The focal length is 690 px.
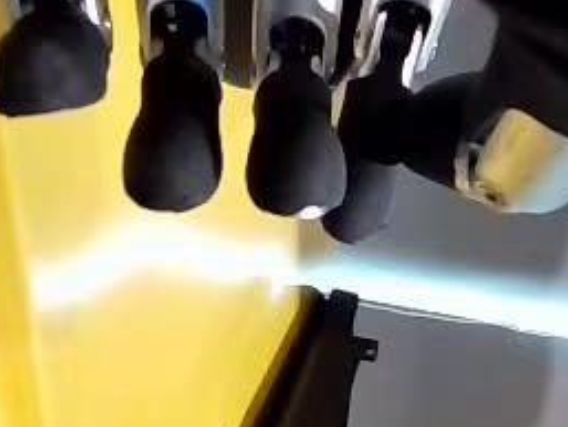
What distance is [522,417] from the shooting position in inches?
41.67

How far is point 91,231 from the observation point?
201 millimetres

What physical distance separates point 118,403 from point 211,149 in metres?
0.15

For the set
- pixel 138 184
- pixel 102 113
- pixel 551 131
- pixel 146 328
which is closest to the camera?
pixel 551 131

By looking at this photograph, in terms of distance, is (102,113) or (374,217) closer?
(374,217)

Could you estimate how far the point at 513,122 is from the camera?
9.2 cm

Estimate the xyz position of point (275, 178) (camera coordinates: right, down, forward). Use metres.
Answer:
(-0.001, -0.006, 0.107)

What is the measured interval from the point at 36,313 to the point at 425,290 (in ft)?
2.90

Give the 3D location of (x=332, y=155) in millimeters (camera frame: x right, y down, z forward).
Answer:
(8, -9, 108)

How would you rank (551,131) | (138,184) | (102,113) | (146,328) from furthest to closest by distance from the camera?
(146,328) → (102,113) → (138,184) → (551,131)

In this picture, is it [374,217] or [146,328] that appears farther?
[146,328]

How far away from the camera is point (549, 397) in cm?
102.7

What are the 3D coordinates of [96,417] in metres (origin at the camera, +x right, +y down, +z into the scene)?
(-0.059, 0.064, 0.220)

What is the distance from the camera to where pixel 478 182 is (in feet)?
0.35

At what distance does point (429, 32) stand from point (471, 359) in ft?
3.25

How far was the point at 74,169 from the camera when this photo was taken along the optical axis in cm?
18.7

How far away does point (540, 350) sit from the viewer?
99.9cm

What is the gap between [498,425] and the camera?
3.543 feet

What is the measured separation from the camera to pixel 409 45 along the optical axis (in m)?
0.12

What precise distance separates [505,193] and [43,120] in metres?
0.12

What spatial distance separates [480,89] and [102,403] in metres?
0.17
